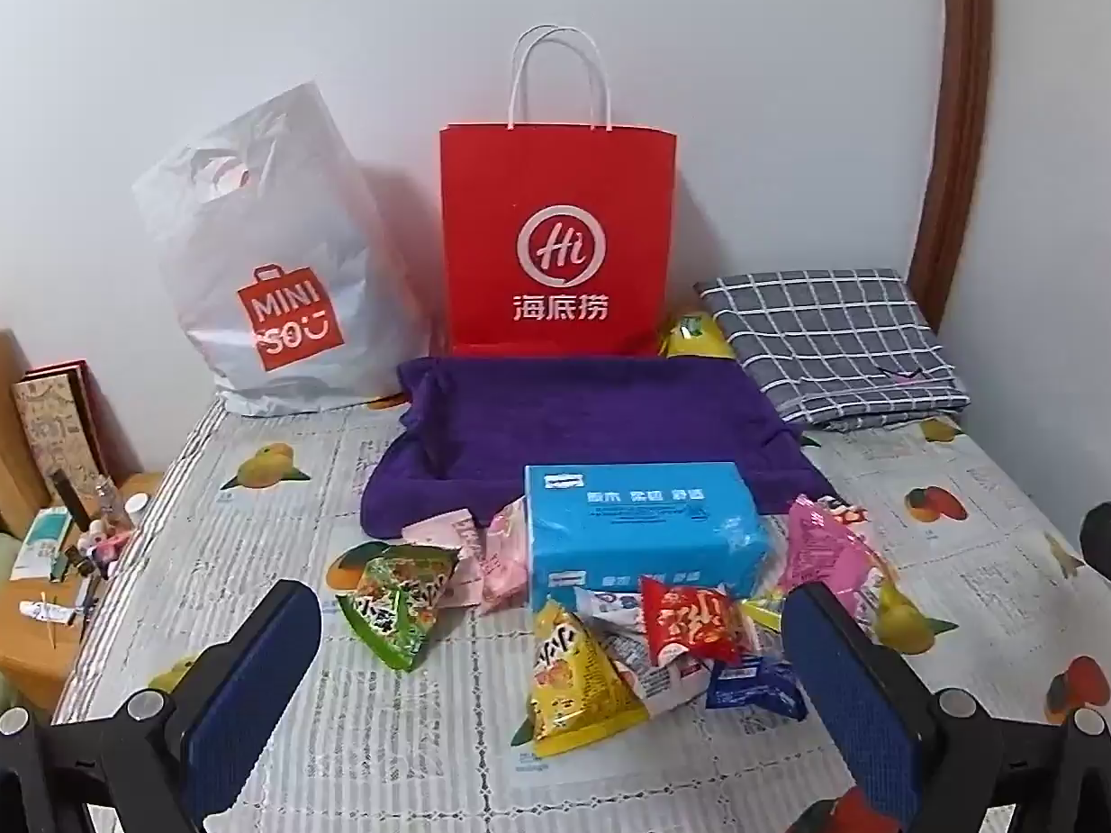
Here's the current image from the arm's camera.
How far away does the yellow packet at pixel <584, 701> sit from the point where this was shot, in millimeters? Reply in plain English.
In this image, the depth of the yellow packet at pixel <584, 701> is roughly 259 millimeters.
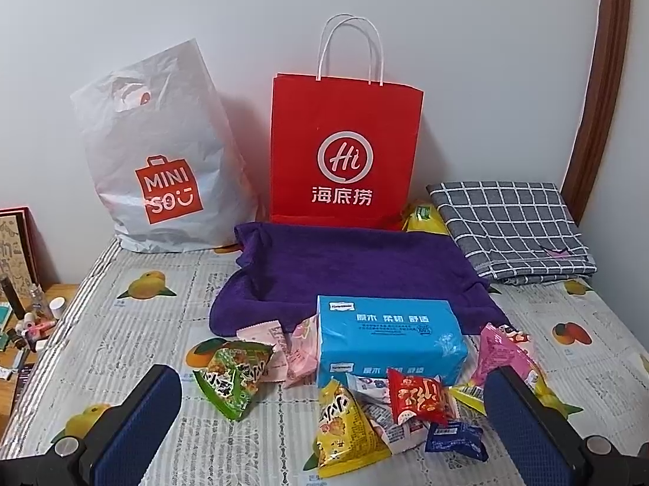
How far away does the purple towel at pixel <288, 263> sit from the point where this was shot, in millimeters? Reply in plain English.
In this image, the depth of the purple towel at pixel <288, 263> is roughly 545 millimeters.
